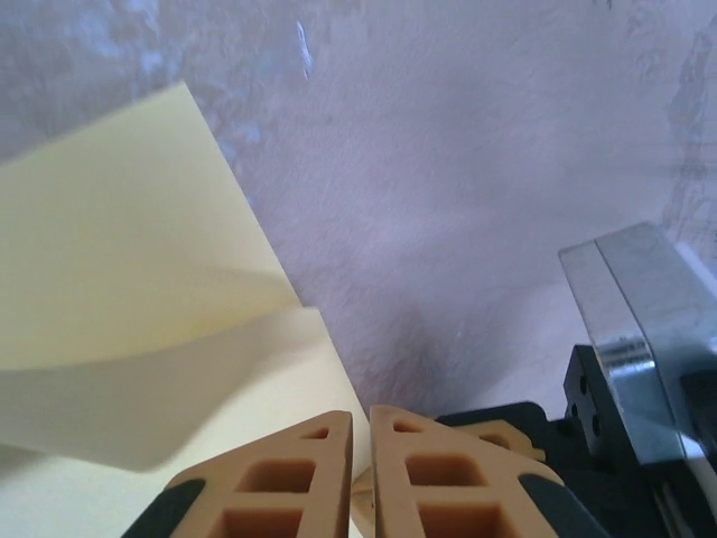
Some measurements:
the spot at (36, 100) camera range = 75 mm
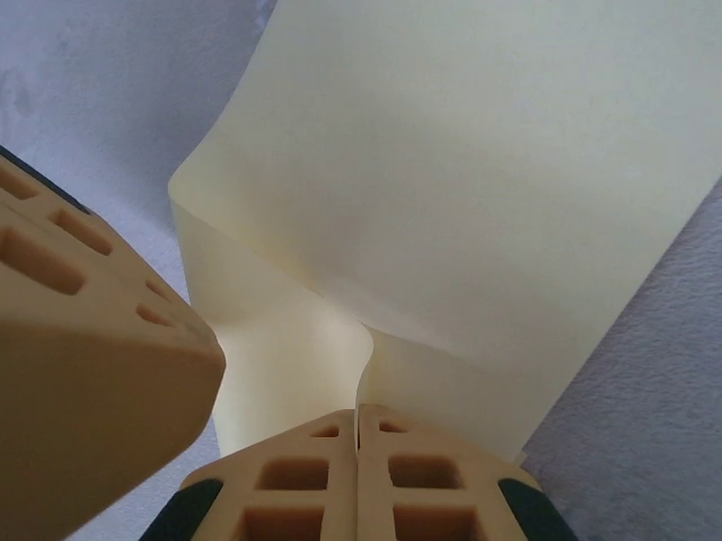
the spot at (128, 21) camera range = 134 mm
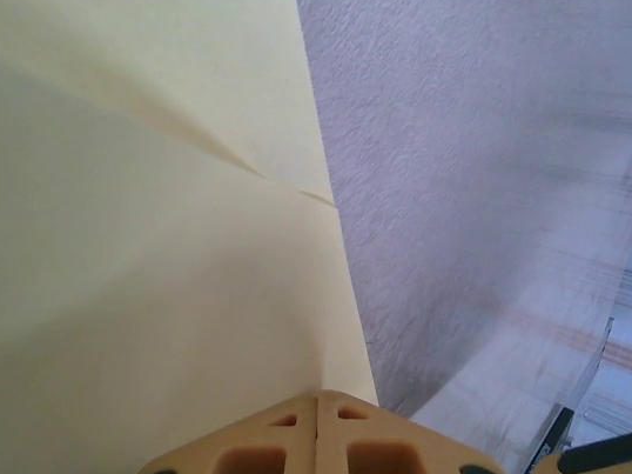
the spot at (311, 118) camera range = 72 mm
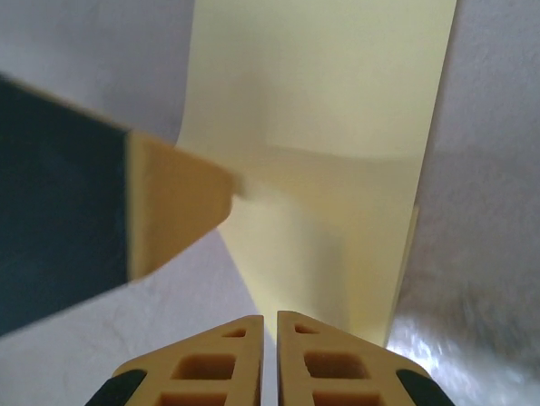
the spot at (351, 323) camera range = 120 mm
